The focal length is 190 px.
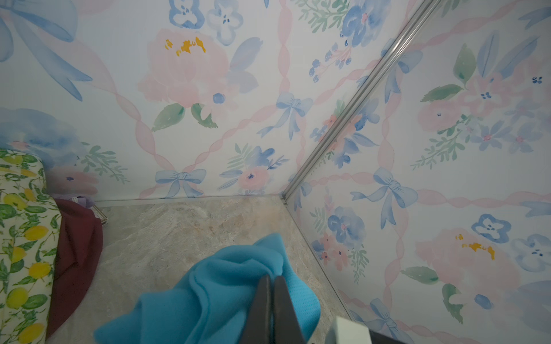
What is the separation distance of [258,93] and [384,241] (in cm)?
59.2

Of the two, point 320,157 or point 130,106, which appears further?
point 320,157

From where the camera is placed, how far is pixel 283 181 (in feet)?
2.905

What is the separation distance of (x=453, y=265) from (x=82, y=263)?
2.773ft

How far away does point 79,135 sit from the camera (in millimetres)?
391

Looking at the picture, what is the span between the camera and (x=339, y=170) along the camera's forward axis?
769 millimetres

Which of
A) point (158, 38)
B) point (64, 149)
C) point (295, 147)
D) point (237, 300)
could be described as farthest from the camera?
point (295, 147)

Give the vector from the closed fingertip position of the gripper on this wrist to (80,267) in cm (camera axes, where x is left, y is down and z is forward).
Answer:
(34.7, 10.4, 25.6)

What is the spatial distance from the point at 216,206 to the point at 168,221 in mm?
160

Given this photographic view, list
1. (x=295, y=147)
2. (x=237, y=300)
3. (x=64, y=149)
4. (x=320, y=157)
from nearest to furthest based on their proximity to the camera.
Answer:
(x=237, y=300) → (x=64, y=149) → (x=295, y=147) → (x=320, y=157)

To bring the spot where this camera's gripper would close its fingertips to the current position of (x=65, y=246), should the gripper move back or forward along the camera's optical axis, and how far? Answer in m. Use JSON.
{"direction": "forward", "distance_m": 0.243}

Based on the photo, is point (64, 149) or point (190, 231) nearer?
point (64, 149)

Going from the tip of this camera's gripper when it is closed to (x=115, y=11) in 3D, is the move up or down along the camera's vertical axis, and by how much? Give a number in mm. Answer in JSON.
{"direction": "up", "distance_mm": 294}

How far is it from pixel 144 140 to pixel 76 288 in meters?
0.296

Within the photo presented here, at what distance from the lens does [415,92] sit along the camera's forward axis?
0.583 m

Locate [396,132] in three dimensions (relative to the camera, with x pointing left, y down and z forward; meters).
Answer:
(-0.403, -0.131, 0.620)

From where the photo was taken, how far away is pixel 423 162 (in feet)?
1.851

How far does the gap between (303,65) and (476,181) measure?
51.8 centimetres

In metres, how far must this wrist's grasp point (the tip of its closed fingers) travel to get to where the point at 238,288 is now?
0.016

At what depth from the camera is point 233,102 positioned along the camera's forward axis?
50.6 cm

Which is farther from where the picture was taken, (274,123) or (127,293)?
(274,123)

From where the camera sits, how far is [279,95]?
556 millimetres

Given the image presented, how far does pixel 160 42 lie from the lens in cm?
35.5

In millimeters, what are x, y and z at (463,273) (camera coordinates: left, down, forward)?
(-493, 233, 493)

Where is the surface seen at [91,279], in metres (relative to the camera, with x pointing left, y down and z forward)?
(0.351, 0.188, 0.375)

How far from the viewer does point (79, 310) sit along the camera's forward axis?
348mm

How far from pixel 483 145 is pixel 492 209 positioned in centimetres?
14.7
